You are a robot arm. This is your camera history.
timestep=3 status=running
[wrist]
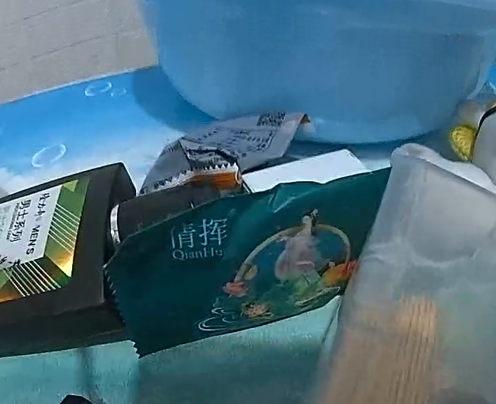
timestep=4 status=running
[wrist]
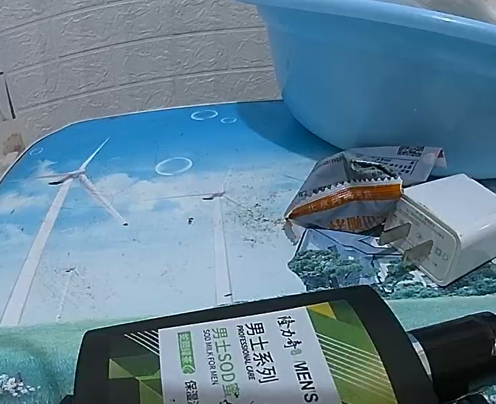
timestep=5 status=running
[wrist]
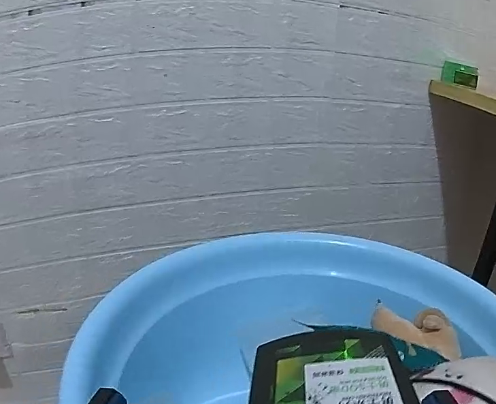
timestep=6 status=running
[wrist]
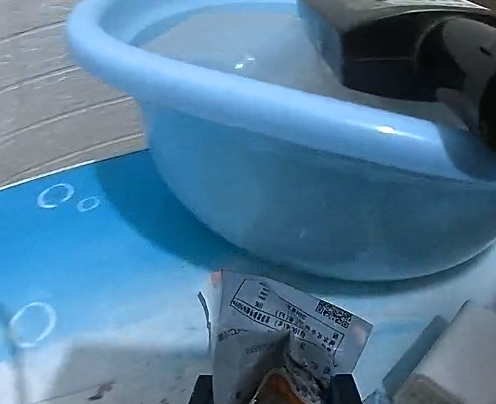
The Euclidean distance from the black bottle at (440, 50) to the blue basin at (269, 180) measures 5.8 centimetres.
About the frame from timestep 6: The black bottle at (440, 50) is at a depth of 8.4 centimetres.
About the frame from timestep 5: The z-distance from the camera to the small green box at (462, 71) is 63.5 centimetres.
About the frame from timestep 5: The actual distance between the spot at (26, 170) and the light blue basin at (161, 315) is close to 43.5 centimetres.
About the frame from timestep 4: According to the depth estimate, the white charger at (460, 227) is 13.9 centimetres from the camera.
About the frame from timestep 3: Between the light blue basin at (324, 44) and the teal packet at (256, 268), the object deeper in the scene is the light blue basin.
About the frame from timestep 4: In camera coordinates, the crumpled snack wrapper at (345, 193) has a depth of 16.7 centimetres.
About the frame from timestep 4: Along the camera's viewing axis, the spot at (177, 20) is 65.6 centimetres out.
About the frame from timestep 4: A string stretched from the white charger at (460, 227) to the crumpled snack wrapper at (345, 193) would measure 4.9 centimetres.
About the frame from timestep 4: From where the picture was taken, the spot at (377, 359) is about 9.6 centimetres away.
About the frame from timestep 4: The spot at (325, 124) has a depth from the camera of 23.0 centimetres.
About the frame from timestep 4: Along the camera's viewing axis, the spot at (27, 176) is 24.8 centimetres out.
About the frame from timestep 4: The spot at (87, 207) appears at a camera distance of 21.0 centimetres.
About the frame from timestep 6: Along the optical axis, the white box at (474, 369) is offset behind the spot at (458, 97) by 3.5 centimetres.
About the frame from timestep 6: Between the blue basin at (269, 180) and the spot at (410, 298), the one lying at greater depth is the spot at (410, 298).
